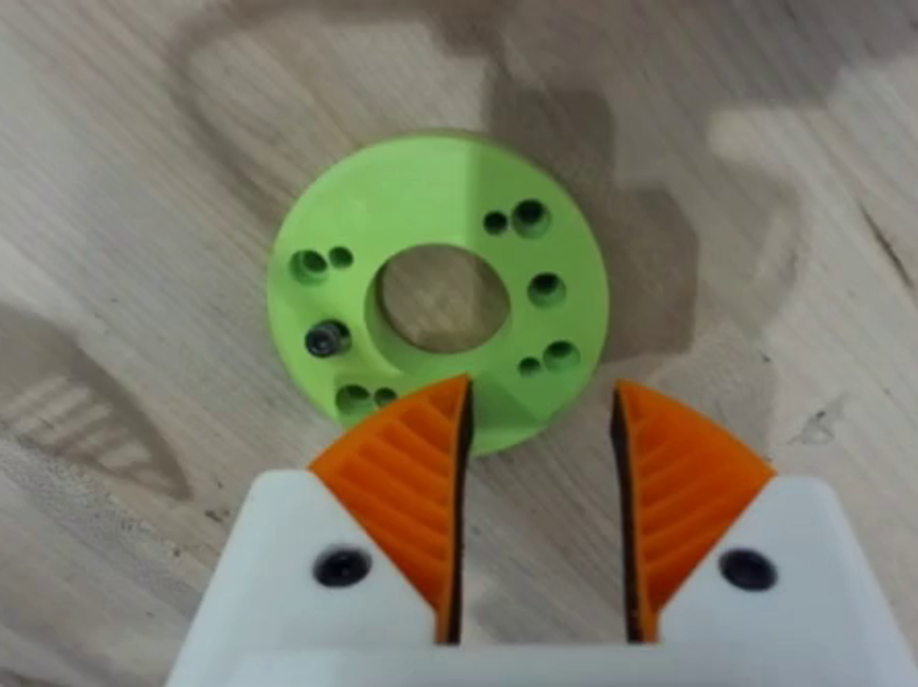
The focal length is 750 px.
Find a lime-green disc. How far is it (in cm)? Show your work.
Location: (429, 188)
Edges: (274, 251), (606, 324)
Apparent span = sqrt((606 - 274)^2 + (324 - 251)^2) = 340 px
Actual span: about 8.4 cm
Distance = focal length * actual span / apparent span = 750 * 8.4 / 340 = 18.5 cm
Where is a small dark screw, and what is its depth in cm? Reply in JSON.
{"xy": [746, 566], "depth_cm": 11.6}
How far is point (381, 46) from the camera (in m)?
0.178
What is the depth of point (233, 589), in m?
0.110
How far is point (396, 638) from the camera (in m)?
0.101
